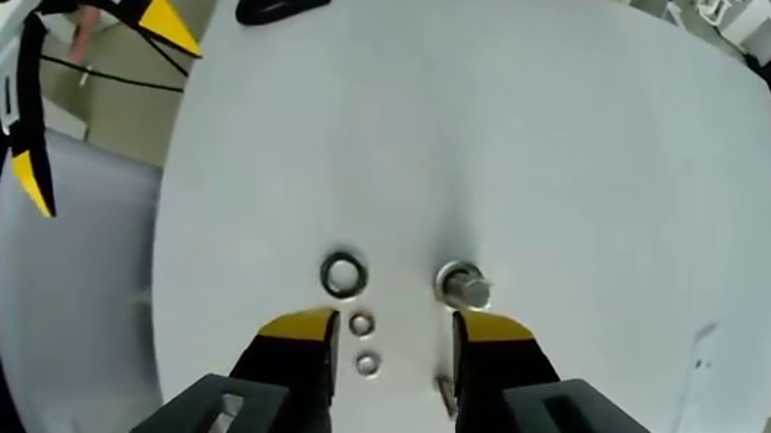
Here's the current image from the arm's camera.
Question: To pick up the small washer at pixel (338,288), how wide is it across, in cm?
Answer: 3.4

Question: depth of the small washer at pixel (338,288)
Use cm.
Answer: 21.5

